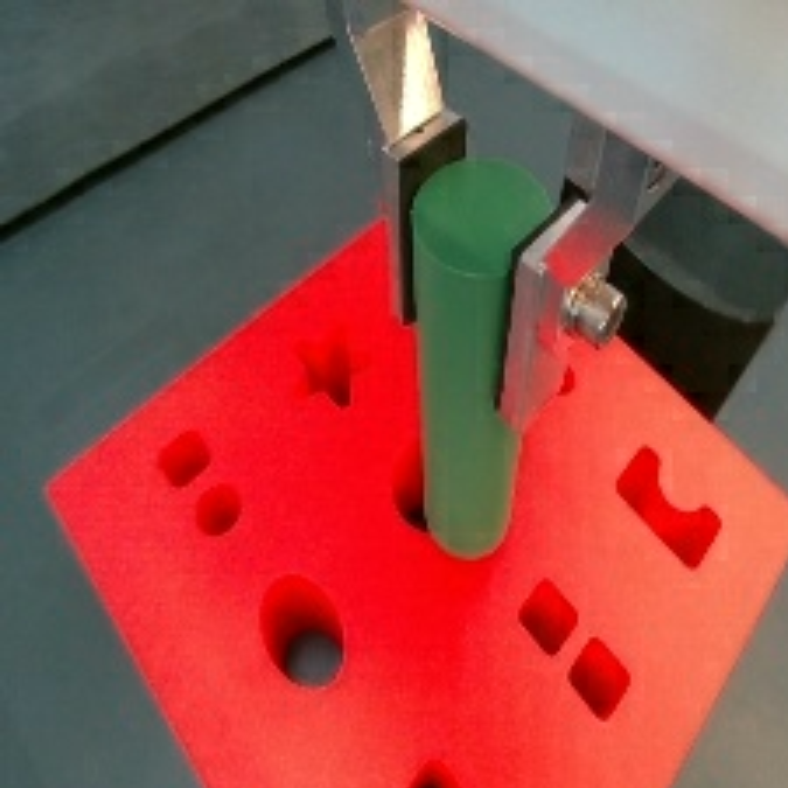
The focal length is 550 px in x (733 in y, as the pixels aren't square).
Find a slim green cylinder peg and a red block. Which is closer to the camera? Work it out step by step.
Slim green cylinder peg: pixel (467, 222), depth ≈ 12.4 cm
Red block: pixel (555, 688), depth ≈ 19.9 cm
Depths: 12.4 < 19.9
Answer: slim green cylinder peg
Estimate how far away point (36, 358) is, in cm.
30.3
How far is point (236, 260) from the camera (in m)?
0.341
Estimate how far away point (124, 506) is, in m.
0.217
